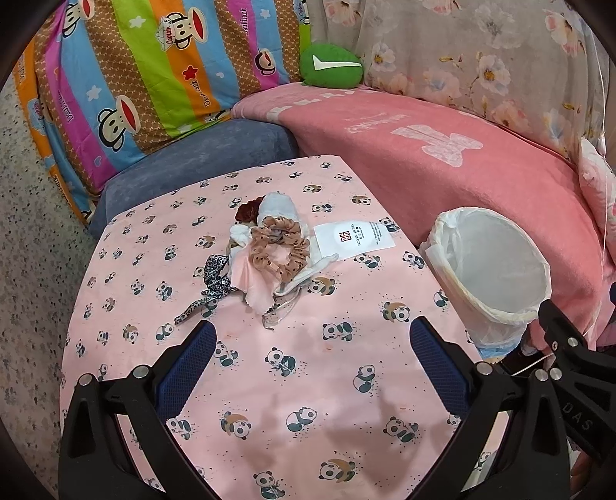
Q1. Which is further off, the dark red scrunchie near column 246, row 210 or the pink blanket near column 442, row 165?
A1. The pink blanket

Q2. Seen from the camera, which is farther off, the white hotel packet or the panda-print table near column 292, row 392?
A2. The white hotel packet

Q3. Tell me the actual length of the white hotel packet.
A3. 0.107 m

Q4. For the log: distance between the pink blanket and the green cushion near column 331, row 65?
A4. 0.973 m

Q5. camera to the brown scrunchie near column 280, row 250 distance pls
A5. 0.280 m

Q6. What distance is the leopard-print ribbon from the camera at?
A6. 0.295 m

